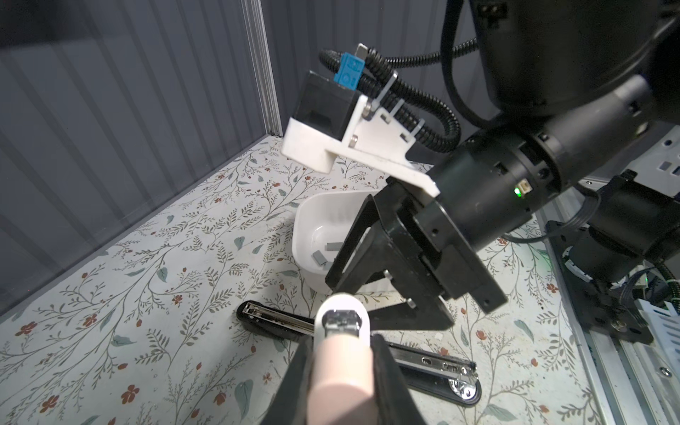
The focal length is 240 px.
Has point (419,204) got more than 5.2 centimeters of space between it and the camera? Yes or no? -> Yes.
Which is closer to where the photo was taken from, point (448,222) or point (200,262)? -> point (448,222)
Which is at less depth: point (317,403) or point (59,339)? -> point (317,403)
camera to point (312,259) distance pls
Answer in cm. Leave out the unit. -> 39.0
